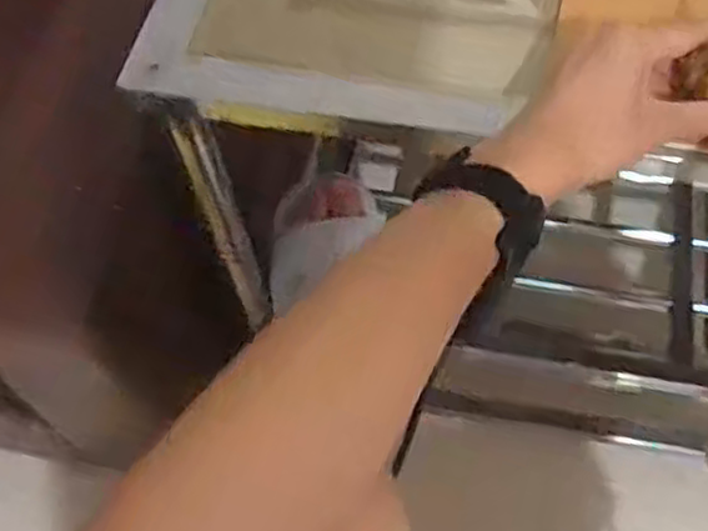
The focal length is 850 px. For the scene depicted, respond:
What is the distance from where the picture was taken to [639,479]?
103.3cm

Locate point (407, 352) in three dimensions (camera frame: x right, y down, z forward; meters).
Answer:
(0.022, 0.035, 0.346)

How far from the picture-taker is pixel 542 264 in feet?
3.944

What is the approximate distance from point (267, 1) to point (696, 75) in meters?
0.287

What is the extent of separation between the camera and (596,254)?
1.190 m

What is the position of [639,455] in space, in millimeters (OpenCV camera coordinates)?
(352, 232, 1040)

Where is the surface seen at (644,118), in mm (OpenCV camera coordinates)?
(157, -79, 441)

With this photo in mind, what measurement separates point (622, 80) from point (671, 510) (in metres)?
0.723

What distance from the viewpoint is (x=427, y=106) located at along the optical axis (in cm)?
54.3

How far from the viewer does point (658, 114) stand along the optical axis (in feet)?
1.457

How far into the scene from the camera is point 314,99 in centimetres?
55.0

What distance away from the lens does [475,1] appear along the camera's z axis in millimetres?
558

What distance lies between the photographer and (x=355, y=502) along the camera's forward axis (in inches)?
13.00

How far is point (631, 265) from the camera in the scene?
1.211 metres
